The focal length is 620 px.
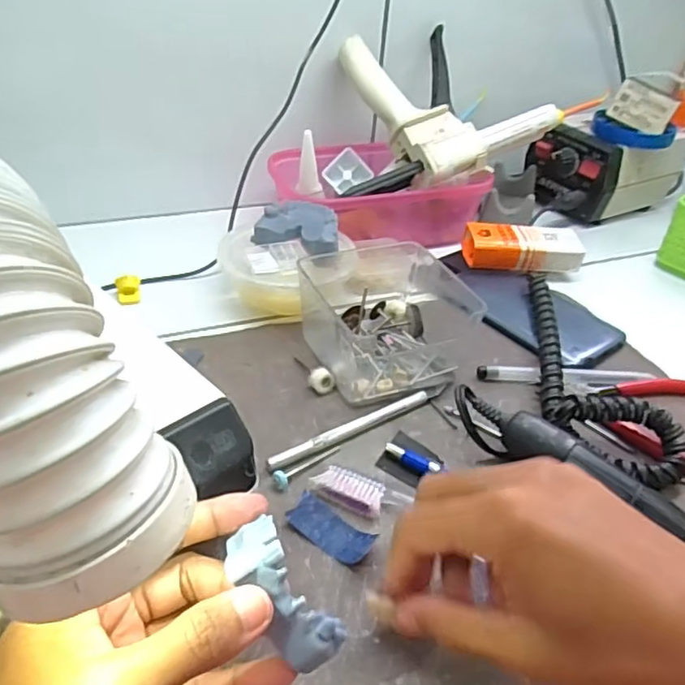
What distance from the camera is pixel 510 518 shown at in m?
0.22

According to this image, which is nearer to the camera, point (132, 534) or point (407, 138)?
point (132, 534)

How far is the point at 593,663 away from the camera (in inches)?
7.97

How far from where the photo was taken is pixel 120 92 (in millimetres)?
694

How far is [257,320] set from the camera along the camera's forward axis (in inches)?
17.91

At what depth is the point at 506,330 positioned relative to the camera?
464mm

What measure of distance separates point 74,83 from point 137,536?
26.54 inches

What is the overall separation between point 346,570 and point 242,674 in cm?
8.1

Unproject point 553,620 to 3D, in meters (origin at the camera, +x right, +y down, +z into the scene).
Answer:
(0.071, 0.094, 0.207)

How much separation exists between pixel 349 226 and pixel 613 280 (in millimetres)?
288

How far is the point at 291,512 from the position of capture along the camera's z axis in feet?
1.04

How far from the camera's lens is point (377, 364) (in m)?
0.41

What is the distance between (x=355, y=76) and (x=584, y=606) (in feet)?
1.53

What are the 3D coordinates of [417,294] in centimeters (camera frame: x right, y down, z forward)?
(5.5, -3.6, 45.3)

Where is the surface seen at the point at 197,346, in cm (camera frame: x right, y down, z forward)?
(-9.9, 0.3, 42.1)

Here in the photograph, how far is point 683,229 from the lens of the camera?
547 mm

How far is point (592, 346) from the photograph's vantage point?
17.77 inches

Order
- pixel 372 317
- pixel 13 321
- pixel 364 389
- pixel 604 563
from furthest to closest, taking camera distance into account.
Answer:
pixel 372 317 > pixel 364 389 > pixel 604 563 > pixel 13 321

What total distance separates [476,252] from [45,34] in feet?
2.18

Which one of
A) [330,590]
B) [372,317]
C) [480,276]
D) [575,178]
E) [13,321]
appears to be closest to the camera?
[13,321]

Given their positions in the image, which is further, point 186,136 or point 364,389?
point 186,136

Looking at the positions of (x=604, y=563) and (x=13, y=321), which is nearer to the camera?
(x=13, y=321)

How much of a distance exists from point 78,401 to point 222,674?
5.26 inches
